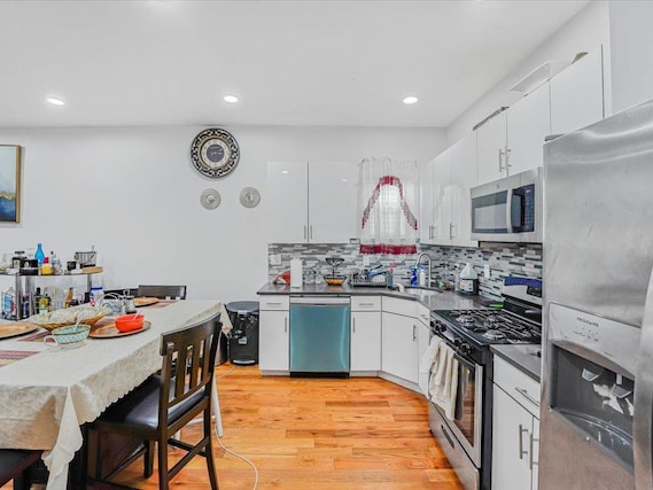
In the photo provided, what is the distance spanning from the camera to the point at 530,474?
1415 mm

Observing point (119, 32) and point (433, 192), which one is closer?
point (119, 32)

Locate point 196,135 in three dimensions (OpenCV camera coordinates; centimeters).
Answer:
(-154, -129, 400)

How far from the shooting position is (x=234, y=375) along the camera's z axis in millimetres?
3492

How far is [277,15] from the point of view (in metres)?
2.03

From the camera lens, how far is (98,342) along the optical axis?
173cm

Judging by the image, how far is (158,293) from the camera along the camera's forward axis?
3225 mm

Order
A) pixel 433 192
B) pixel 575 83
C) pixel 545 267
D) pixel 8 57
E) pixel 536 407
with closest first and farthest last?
pixel 545 267, pixel 536 407, pixel 575 83, pixel 8 57, pixel 433 192

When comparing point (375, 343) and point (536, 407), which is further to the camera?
point (375, 343)

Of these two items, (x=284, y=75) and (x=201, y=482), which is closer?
(x=201, y=482)

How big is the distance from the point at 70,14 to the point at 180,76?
0.84 metres

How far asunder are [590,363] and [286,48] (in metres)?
2.44

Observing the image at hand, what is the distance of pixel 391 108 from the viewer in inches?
137

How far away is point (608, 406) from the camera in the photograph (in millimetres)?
865

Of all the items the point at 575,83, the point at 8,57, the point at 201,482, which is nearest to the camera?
the point at 575,83

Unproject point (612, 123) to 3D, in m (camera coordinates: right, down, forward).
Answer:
(0.68, -0.29, 0.82)

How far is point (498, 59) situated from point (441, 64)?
399 millimetres

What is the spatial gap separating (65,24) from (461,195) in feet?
9.96

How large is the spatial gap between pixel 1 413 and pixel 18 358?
325mm

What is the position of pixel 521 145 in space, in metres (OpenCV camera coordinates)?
(1.15, -0.59, 2.05)

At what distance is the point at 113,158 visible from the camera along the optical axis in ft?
13.2

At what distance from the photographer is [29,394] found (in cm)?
125

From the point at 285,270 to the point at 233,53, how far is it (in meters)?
2.35
